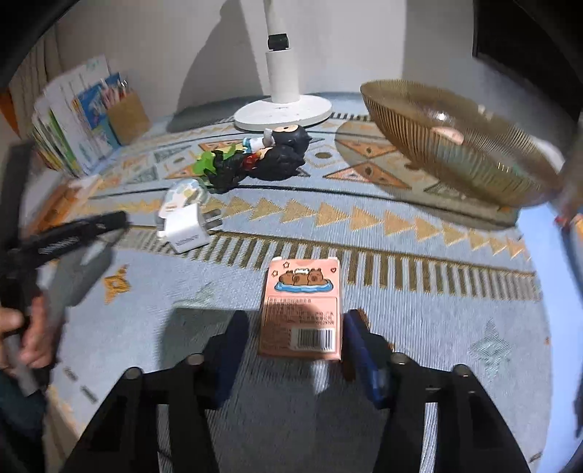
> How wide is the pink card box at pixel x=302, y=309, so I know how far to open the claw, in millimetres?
roughly 41 millimetres
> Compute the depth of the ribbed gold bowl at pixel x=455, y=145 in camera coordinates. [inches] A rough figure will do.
roughly 4 inches
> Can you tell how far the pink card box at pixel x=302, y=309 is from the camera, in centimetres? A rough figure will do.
roughly 11 centimetres
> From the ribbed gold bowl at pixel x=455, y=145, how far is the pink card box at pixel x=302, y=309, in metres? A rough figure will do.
roughly 0.15 metres
